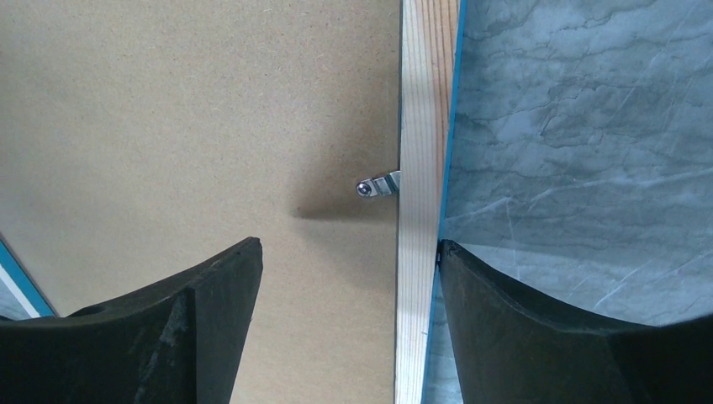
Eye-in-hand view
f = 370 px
> What's the depth to the spot at pixel (530, 82)? [inches] Digits only.
4.6
> Please tell me the depth of the spot at pixel (108, 97) as seen from the camera. [inches] Digits only.
6.9
> in the picture how much farther away the spot at pixel (273, 303) is than the spot at pixel (372, 130)
[inches] Digits only.
2.9
